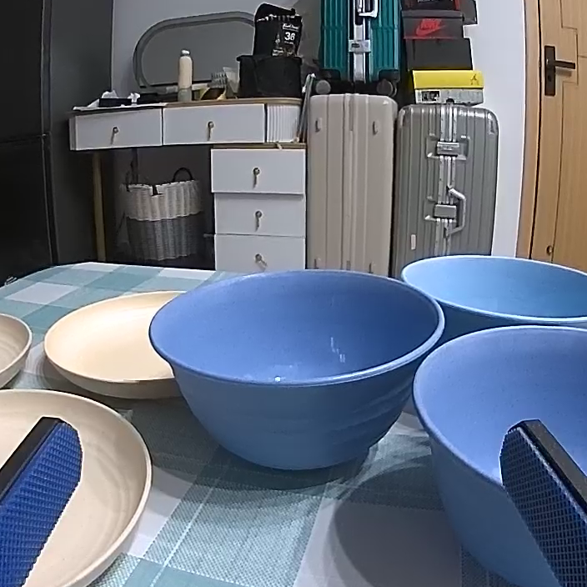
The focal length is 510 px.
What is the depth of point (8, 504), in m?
0.075
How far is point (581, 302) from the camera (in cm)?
38.5
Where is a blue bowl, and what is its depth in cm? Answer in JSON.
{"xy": [288, 383], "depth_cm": 23.8}
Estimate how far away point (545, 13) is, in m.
2.001
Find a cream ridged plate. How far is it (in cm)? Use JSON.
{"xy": [102, 349], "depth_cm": 45.6}
